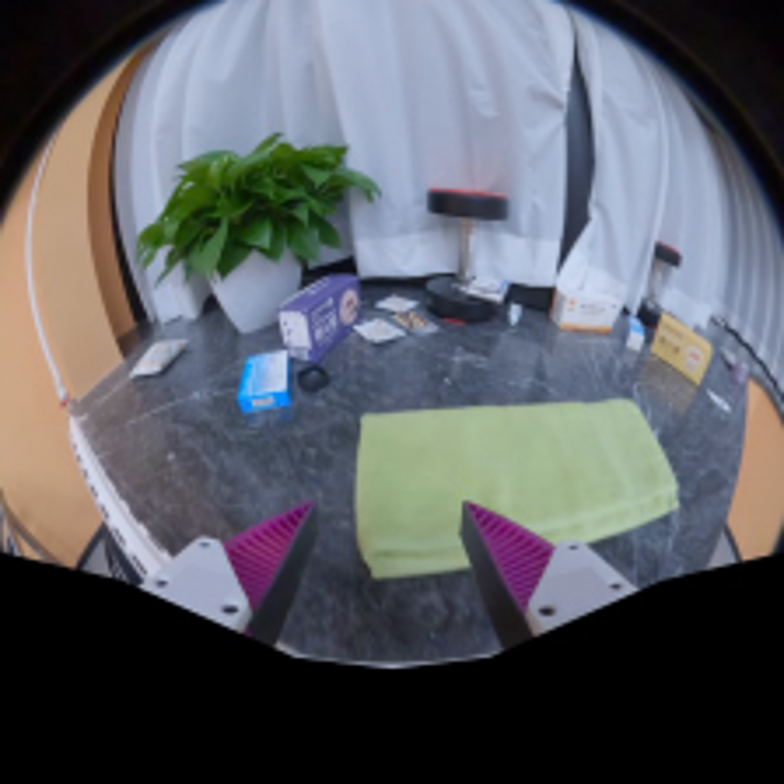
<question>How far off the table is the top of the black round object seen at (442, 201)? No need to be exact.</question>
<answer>about 258 mm</answer>
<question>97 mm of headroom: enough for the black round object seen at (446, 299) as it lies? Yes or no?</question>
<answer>yes</answer>
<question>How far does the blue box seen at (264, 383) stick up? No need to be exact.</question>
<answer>about 28 mm</answer>
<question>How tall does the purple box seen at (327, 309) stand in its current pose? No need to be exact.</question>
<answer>about 95 mm</answer>
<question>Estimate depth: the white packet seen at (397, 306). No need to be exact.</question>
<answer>about 653 mm</answer>
